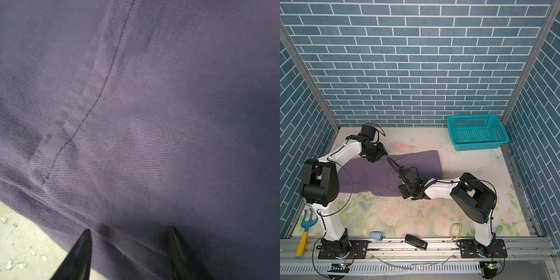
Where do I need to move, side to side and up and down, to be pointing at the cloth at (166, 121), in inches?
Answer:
right by 1.0; up by 2.2
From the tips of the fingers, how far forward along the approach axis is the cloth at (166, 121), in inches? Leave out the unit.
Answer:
1.2
